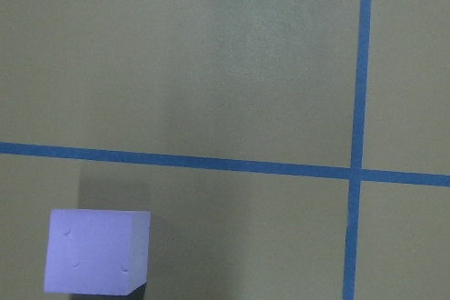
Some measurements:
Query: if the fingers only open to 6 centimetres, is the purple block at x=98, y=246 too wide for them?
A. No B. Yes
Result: B
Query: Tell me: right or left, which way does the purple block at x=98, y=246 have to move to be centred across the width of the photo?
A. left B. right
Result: B
